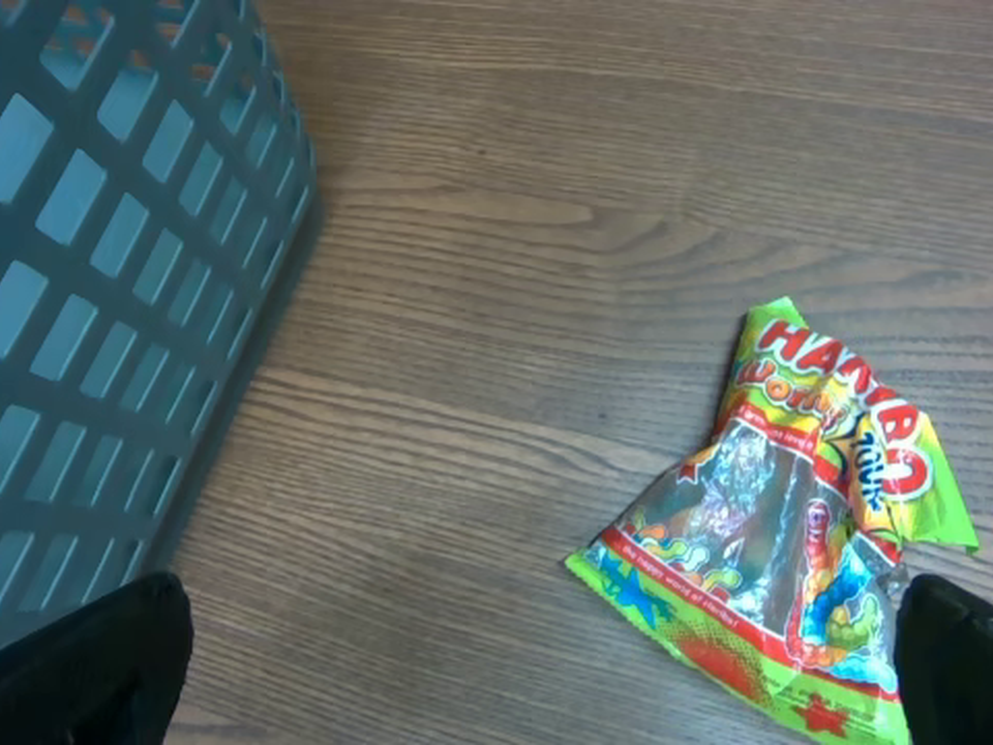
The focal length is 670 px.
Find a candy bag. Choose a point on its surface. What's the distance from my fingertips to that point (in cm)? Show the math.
Where the fingertips would meet: pixel (527, 613), depth ≈ 9.5 cm
Candy bag: pixel (745, 561), depth ≈ 26.5 cm
Forward = object depth − fingertip depth = 26.5 − 9.5 = 17.0 cm
Right of the fingertips ≈ 8.5 cm
Down from the fingertips ≈ 4.0 cm
Straight-line distance = √(forward² + right² + down²) = √(17.0² + 8.5² + 4.0²) = 19.4 cm
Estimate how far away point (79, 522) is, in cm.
23.4
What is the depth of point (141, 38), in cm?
20.0
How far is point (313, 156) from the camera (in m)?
0.327
